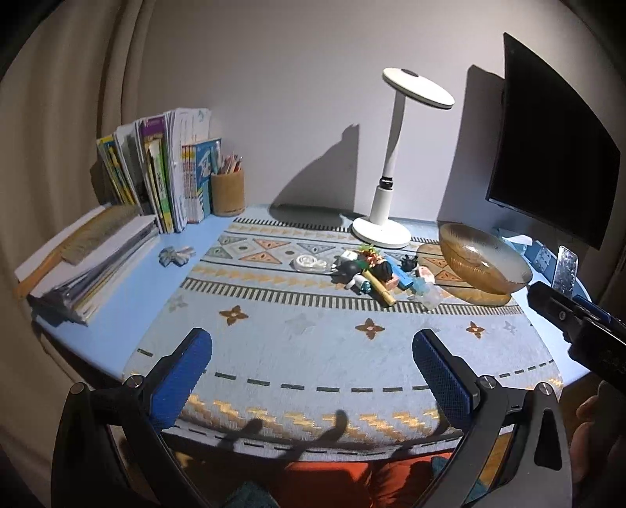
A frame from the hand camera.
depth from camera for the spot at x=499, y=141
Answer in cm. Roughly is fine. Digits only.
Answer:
43
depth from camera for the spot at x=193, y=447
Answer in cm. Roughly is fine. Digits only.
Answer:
18
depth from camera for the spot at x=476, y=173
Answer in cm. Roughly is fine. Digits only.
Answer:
57
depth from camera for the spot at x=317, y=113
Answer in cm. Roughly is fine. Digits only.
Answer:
54
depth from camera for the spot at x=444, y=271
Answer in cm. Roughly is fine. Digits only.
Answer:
48
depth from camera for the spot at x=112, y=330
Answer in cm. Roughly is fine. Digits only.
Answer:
26
